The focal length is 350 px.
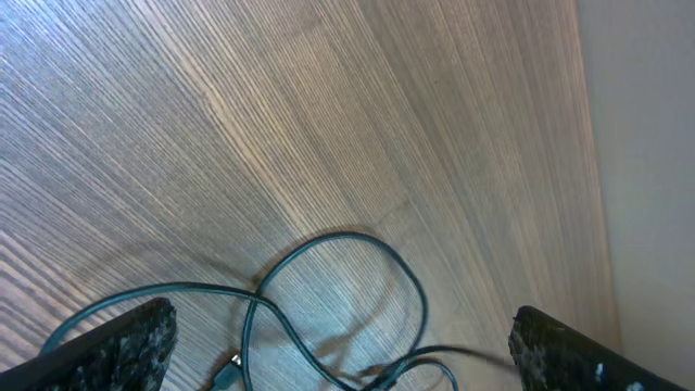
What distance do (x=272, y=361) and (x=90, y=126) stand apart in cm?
21.6

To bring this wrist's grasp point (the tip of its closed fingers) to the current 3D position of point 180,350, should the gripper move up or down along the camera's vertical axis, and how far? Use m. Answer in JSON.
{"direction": "down", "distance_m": 0.076}

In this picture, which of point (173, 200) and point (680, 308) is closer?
point (173, 200)

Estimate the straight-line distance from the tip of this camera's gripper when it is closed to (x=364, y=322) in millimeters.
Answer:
253

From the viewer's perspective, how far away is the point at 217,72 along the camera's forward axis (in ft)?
0.72

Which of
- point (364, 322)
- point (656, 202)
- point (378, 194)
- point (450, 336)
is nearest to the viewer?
point (378, 194)

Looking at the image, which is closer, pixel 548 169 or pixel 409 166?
pixel 409 166

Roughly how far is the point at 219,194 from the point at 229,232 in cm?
2.9

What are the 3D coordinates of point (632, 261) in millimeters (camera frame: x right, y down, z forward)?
(452, 103, 553)

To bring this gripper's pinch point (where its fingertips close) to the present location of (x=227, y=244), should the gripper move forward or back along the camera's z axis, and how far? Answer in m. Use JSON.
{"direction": "forward", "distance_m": 0.153}

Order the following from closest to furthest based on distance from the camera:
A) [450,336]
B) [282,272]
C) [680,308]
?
[282,272] < [450,336] < [680,308]

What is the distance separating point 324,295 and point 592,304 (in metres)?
0.53

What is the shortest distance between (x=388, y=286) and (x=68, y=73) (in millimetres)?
284

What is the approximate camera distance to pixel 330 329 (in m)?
0.31

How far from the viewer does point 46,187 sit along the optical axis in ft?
0.62

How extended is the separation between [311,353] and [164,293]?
0.455ft

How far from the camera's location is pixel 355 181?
0.29 metres

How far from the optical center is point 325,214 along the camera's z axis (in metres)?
0.28

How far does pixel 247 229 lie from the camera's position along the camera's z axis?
25.3 centimetres

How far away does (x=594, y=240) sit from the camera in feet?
1.75

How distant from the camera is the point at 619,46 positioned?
37.1cm

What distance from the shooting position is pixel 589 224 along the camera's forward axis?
51.3 centimetres

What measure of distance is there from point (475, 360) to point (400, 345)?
0.14 m

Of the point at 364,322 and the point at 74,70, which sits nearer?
the point at 74,70

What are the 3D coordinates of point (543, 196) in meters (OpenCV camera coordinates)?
(0.242, -0.001, 0.435)

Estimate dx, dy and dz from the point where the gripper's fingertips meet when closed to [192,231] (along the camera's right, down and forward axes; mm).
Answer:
(-103, -10, 139)

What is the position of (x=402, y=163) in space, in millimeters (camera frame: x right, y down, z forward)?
(47, -29, 310)
